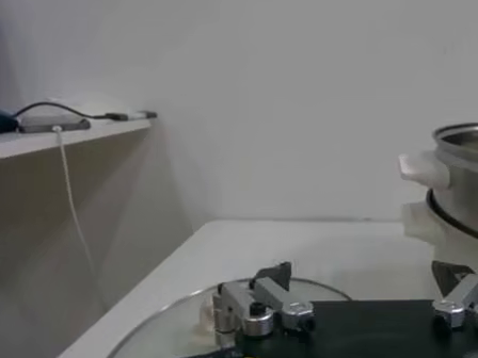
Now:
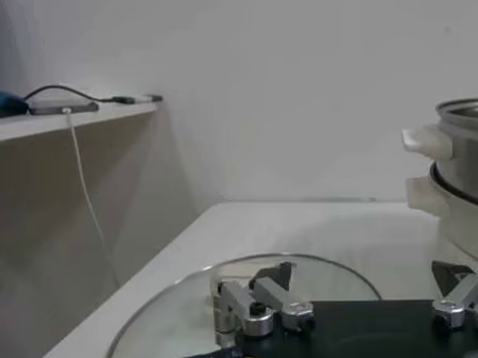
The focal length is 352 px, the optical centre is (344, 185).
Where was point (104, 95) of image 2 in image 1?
[96, 111]
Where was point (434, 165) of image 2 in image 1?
[431, 191]
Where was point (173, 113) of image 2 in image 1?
[167, 129]
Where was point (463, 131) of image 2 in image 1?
[460, 161]
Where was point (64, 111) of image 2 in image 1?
[54, 129]
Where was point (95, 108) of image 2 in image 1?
[87, 125]
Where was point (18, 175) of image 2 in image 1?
[6, 189]
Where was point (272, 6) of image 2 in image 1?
[269, 26]
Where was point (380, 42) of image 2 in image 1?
[376, 62]
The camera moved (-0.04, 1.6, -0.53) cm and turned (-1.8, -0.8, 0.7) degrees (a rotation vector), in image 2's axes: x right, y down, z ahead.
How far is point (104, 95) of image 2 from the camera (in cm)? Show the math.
Match in image 1: (96, 111)
Lens distortion: small
Corrected for the turn = (96, 111) rotated by (1.8, 0.8, -0.7) degrees = (101, 103)
Shift in y = 103 - 95 = 8 px, too small to triangulate
Estimated depth ≈ 68.9 cm
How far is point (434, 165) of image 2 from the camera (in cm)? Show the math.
Match in image 1: (431, 191)
Lens distortion: small
Corrected for the turn = (431, 191) rotated by (1.8, 0.8, -0.7) degrees = (436, 179)
Shift in y = 179 - 165 = 14 px
Pixels from centre = 179 - 185 = -6 px
Depth = (focal length * move down - pixels from centre * move ahead) / shift = (352 * 1.6 - (-6) * (-0.53)) / 14 = (563.2 - 3.18) / 14 = 560.02 / 14 = 40.0 cm
